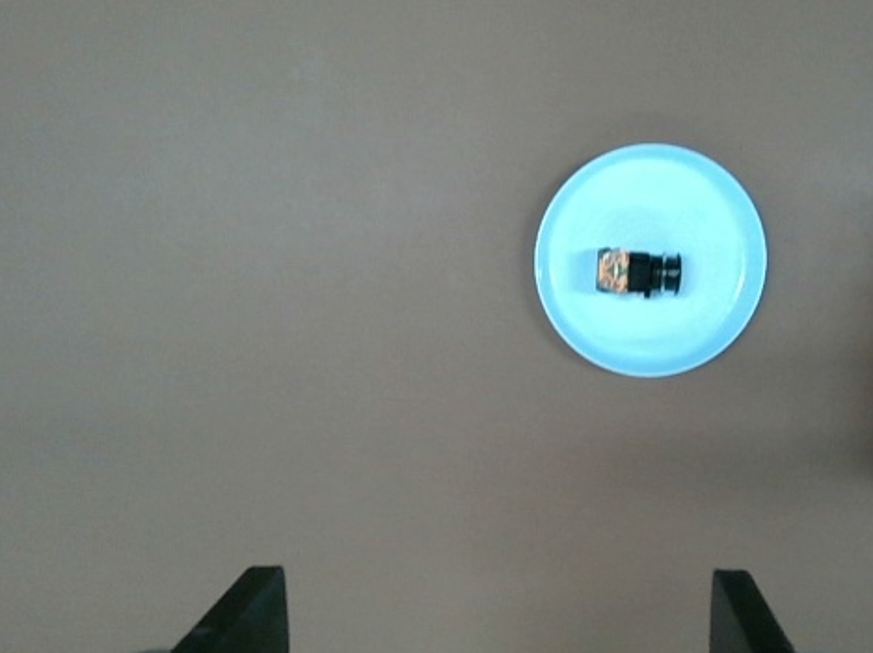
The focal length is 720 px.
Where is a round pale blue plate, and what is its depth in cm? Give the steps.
Pixel: (646, 198)
Endpoints: (568, 343), (734, 177)
Size in pixels = √((734 − 568)² + (343 − 177)²) = 235 px
Actual size ≈ 18.8 cm
Distance from the camera = focal length × actual size ÷ size in pixels = 720 × 18.8 ÷ 235 = 57.6 cm
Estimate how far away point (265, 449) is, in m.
0.621
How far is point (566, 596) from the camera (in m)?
0.630
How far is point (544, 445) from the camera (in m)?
0.617
